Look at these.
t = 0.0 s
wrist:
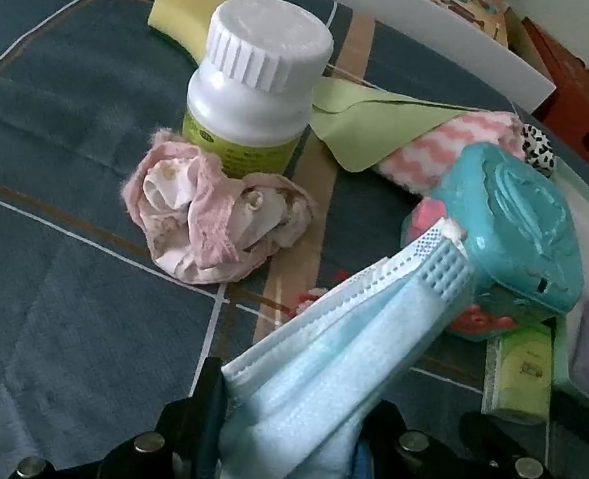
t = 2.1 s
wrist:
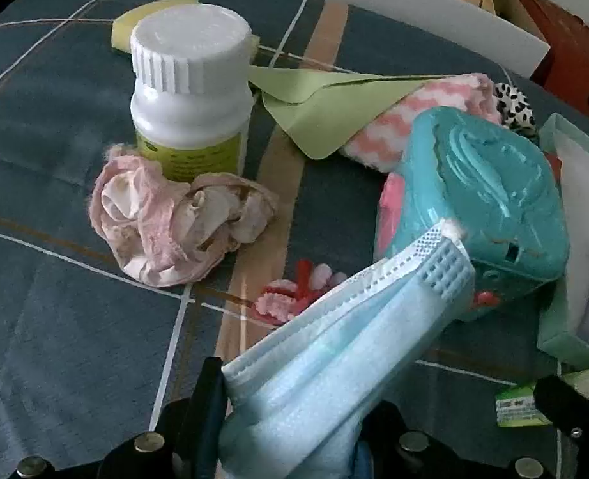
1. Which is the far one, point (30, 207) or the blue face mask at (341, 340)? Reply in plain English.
Point (30, 207) is deeper.
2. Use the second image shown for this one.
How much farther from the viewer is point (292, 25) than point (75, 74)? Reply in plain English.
Point (292, 25) is farther by 3.1 inches.
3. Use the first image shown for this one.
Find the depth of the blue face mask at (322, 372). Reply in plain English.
It's roughly 3.5 inches from the lens.
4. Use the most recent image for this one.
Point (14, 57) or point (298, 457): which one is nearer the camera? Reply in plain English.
Point (298, 457) is in front.
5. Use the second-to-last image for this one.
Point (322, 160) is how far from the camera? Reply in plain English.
9.4 inches.
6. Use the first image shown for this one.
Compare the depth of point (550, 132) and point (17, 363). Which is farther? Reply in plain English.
Looks like point (550, 132).
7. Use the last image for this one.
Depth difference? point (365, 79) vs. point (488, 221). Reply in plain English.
Looks like 3.5 inches.
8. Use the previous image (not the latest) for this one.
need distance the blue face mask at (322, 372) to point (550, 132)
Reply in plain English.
Best guess: 19.2 inches.
